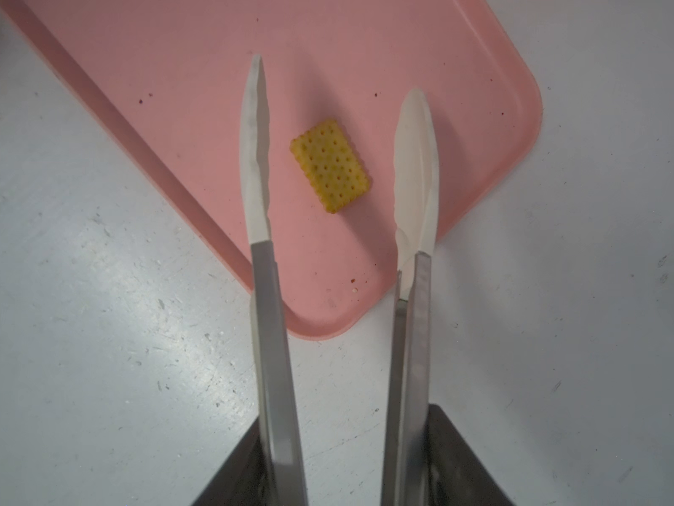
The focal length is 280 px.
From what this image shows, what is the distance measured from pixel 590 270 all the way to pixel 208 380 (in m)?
0.288

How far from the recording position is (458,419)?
20.4 cm

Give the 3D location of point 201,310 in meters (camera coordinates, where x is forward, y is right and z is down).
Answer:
(0.174, -0.085, 0.034)

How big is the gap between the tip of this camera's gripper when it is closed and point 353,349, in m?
0.098

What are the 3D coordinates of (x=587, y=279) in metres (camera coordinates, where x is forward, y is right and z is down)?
(0.226, 0.192, 0.019)

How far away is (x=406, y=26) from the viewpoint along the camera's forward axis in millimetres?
197

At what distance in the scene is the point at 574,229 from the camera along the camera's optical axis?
0.224 meters

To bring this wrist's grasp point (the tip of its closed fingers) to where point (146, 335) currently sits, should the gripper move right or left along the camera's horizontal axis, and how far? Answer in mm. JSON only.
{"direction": "left", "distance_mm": 119}

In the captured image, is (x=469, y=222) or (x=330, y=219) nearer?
(x=330, y=219)

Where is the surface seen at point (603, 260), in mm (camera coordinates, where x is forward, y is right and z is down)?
(228, 206, 6)

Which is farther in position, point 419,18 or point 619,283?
point 619,283

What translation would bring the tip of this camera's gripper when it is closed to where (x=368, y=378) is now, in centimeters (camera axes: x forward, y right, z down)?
(9.9, 2.0, 2.6)

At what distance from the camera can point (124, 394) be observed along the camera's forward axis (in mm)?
166

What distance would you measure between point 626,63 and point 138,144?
1.173 ft

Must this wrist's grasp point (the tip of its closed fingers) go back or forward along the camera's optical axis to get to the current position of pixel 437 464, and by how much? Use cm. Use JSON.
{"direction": "back", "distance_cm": 2.1}

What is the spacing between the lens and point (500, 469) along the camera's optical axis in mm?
210

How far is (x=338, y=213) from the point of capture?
18.6 cm

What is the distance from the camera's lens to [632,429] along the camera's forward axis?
231 mm

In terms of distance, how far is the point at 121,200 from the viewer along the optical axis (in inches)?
6.55

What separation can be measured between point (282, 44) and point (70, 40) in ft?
0.399

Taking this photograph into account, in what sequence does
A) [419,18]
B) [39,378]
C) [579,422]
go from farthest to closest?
[579,422], [419,18], [39,378]

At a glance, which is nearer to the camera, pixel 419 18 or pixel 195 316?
pixel 195 316

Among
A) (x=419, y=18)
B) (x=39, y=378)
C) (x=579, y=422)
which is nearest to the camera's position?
(x=39, y=378)

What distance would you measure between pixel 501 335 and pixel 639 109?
0.203m

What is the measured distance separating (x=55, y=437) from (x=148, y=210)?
0.455 feet

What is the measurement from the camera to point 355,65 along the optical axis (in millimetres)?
190

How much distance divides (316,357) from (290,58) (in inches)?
7.11
